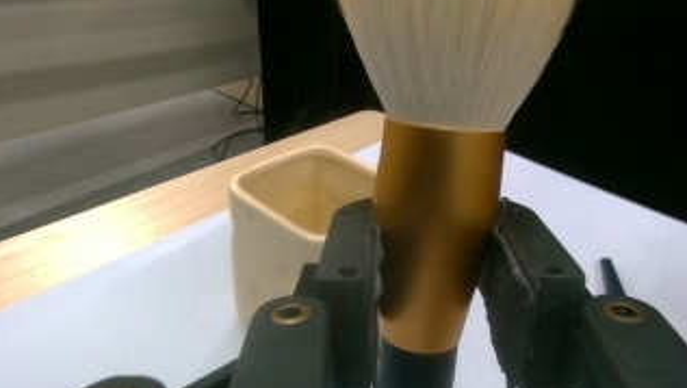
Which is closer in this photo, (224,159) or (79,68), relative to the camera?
(79,68)

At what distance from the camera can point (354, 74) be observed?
1.34m

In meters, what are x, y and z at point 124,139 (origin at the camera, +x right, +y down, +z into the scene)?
(-0.776, -0.192, 1.761)

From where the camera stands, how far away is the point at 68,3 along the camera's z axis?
4.209 feet

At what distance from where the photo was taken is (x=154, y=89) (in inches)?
61.72

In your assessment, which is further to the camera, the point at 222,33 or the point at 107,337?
the point at 222,33

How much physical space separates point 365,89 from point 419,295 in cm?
129.4

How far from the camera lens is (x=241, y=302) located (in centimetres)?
29.2

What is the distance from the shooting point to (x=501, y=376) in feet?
0.97

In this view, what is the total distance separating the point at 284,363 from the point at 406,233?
0.04 metres

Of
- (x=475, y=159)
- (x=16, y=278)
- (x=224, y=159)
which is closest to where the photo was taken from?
(x=475, y=159)

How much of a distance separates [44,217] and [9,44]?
0.49 meters

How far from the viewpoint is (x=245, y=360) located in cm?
6.2

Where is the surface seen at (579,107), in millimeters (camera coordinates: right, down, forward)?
(421, -155, 807)

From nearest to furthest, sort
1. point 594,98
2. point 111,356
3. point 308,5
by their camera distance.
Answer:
point 111,356 < point 594,98 < point 308,5

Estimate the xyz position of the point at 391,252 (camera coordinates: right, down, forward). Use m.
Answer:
(0.009, 0.011, 0.089)

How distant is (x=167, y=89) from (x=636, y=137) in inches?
54.37

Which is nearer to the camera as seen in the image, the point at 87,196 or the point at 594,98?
the point at 594,98

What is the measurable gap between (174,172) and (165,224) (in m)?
1.39

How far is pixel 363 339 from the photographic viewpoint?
7.2 centimetres

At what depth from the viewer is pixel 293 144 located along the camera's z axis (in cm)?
59.0

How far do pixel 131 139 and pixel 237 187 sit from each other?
1.68 m

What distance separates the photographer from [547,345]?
7.1 cm
